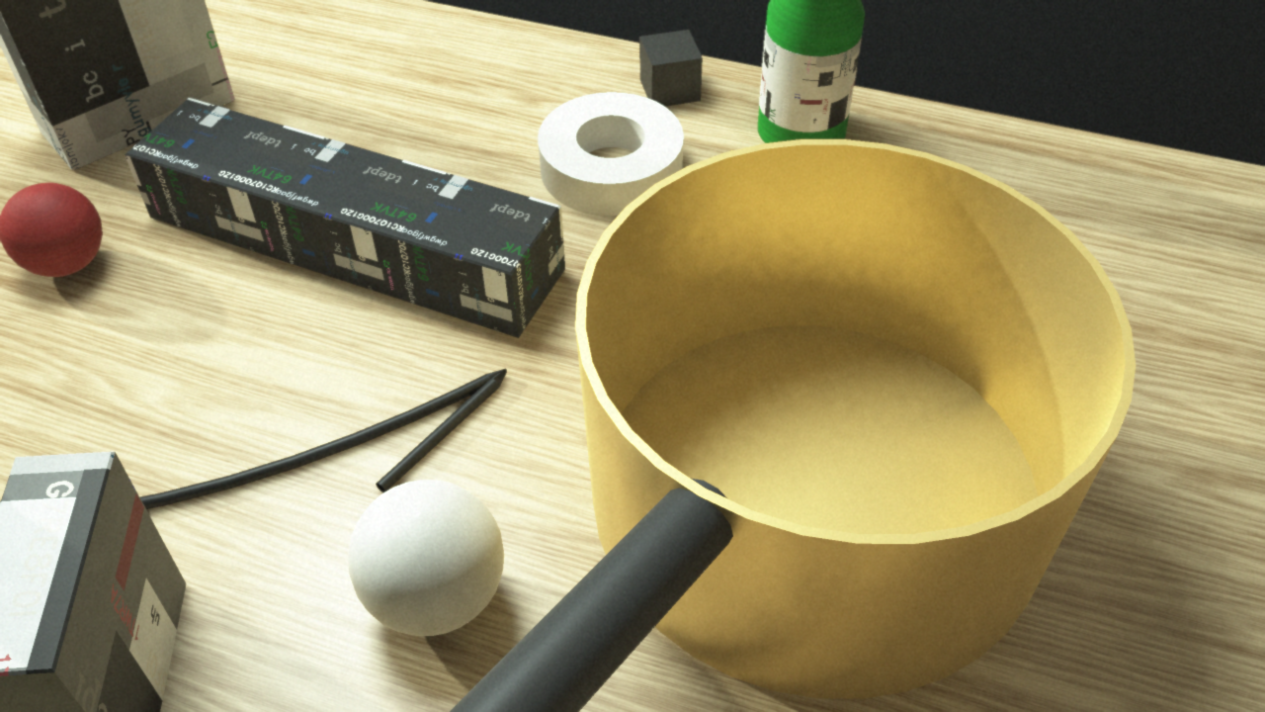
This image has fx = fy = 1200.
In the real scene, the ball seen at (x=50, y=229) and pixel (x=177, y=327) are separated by 6.4 cm, point to point.
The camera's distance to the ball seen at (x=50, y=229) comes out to 49.2 cm.
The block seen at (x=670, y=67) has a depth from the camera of 58.1 cm.
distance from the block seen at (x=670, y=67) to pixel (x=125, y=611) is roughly 35.3 cm
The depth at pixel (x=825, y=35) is 52.1 cm.
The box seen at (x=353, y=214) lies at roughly 48.9 cm from the camera.
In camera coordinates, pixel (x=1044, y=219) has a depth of 40.0 cm.
